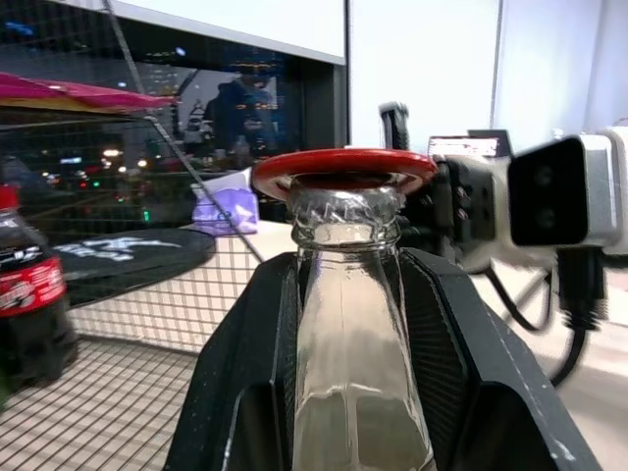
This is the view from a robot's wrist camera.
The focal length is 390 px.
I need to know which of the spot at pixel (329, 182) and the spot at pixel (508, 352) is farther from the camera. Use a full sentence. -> Out of the spot at pixel (329, 182) and the spot at pixel (508, 352), the one further from the camera is the spot at pixel (329, 182).
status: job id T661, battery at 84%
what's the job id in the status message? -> the job id is T661.
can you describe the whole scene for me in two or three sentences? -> a black gripper has a clear glass bottle between its fingers, with a red round piece at the bottle's top. on the left there's a dark soda bottle with a red label and cap, along with some netting, a black round object and something purple. white and grey robot hardware with cables is on the right, and dark windows in the back show city lights at night.
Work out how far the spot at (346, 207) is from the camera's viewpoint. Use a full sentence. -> In camera coordinates, the spot at (346, 207) has a depth of 8cm.
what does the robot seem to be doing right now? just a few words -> handling a clear glass bottle
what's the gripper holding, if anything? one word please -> bottle
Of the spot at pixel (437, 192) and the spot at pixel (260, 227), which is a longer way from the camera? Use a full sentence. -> Checking the spot at pixel (437, 192) against the spot at pixel (260, 227), the farther from the camera turns out to be the spot at pixel (260, 227).
